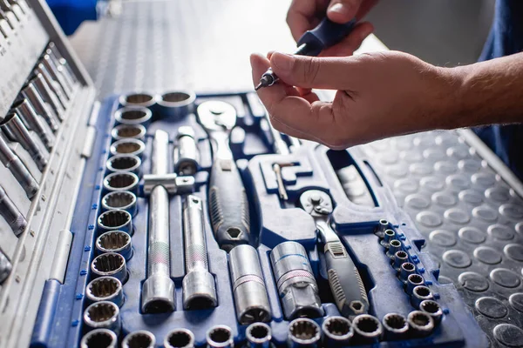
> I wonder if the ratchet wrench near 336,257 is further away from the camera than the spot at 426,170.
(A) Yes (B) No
B
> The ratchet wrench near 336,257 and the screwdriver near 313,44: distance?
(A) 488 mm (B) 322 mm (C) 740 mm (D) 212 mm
D
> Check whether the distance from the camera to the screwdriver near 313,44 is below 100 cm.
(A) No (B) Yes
B
